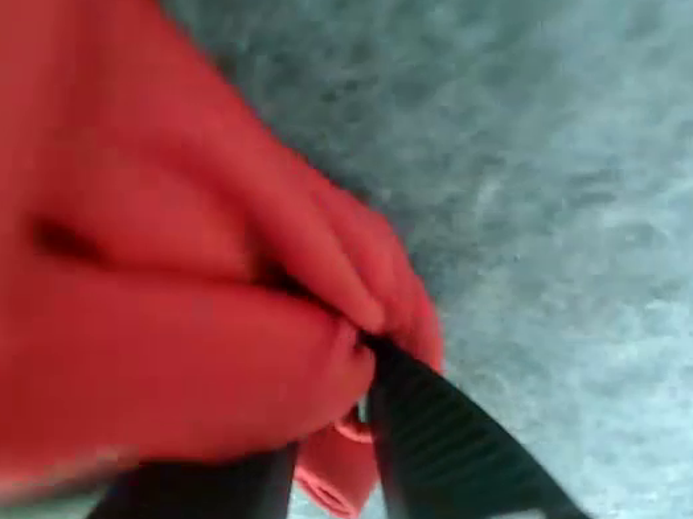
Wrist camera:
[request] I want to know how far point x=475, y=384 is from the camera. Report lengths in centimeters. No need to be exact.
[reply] About 14cm
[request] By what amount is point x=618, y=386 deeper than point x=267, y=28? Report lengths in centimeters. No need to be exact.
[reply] About 6cm
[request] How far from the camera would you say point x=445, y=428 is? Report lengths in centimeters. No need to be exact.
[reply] About 10cm
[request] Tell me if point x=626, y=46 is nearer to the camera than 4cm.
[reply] No
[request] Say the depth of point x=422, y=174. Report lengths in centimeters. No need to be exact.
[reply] About 10cm
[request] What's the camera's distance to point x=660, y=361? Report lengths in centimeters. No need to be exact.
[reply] About 14cm
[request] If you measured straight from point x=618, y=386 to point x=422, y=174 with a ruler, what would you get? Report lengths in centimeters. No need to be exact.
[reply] About 8cm
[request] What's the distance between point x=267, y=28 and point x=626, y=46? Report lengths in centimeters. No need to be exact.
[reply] About 5cm
